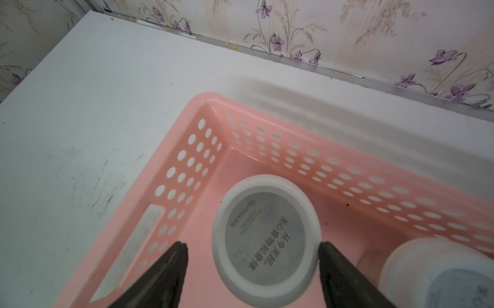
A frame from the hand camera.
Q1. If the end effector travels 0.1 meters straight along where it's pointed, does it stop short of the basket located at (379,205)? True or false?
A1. false

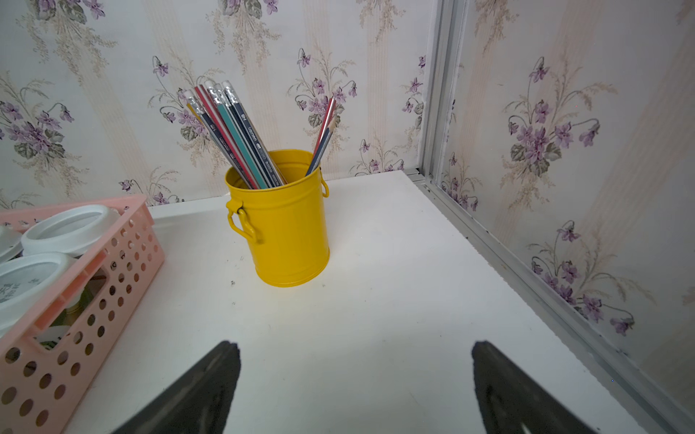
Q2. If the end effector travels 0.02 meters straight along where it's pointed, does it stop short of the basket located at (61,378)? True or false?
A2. true

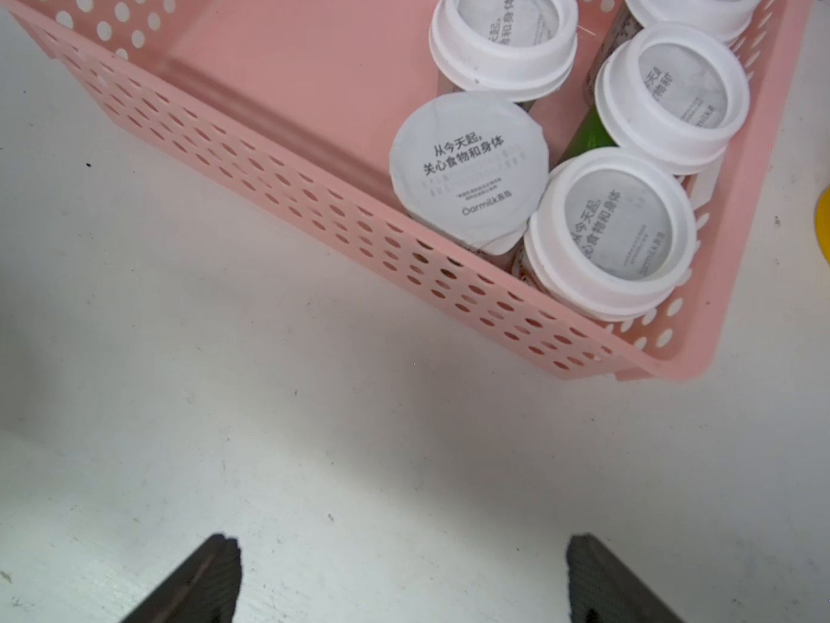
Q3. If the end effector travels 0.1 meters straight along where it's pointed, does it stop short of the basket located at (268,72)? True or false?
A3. true

